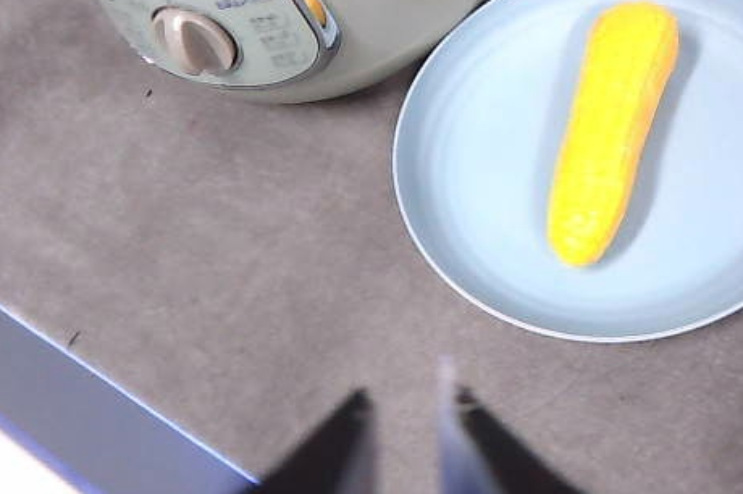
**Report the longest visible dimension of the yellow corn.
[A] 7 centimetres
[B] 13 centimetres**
[B] 13 centimetres

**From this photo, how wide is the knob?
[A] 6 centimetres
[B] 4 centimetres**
[B] 4 centimetres

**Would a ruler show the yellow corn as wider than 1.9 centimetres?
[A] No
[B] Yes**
[B] Yes

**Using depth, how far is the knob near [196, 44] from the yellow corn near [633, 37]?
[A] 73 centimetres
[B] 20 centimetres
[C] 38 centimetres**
[B] 20 centimetres

